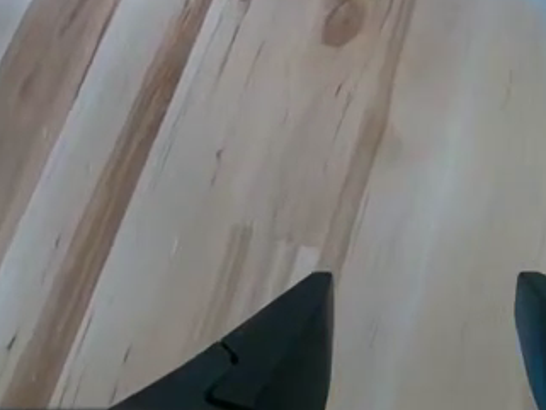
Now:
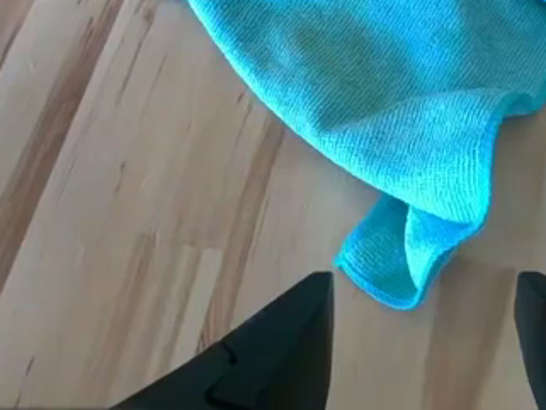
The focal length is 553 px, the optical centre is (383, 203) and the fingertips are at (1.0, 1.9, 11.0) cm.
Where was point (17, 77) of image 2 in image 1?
[114, 58]
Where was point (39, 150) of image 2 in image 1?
[135, 136]
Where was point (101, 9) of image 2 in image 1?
out of view
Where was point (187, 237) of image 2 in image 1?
[284, 232]
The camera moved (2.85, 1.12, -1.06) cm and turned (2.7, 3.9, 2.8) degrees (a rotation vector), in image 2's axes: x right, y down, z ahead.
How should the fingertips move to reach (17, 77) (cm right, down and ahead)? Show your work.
In image 1: (114, 58)
Lens distortion: small
Corrected for the turn = (114, 58) rotated by (-2.7, -3.9, -2.8) degrees = (63, 95)
Disparity in x = 63 - 17 = 46 px
Pixels from centre = 63 - 383 = -320 px
Depth = (focal length × move right - pixels from centre × move ahead) / disparity = (553 × 2.85 - (-320) × (-1.06)) / 46 = (1576.05 - 339.2) / 46 = 1236.85 / 46 = 26.9 cm
Right of the camera ≈ -18.0 cm
Down from the camera ≈ -6.3 cm
Offset = (right, down, depth) - fingertips = (-18.0, -6.3, 26.9) - (1.0, 1.9, 11.0) = (-19.0, -8.2, 15.9) cm
Between the fingers? no
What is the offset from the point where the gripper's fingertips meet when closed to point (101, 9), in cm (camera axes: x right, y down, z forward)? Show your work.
In image 1: out of view, so can't triangulate
Depth by eye ≈ 27.7 cm
Right of the camera ≈ -14.3 cm
Down from the camera ≈ -9.8 cm
Offset = (right, down, depth) - fingertips = (-14.3, -9.8, 27.7) - (1.0, 1.9, 11.0) = (-15.3, -11.7, 16.7) cm
Between the fingers? no
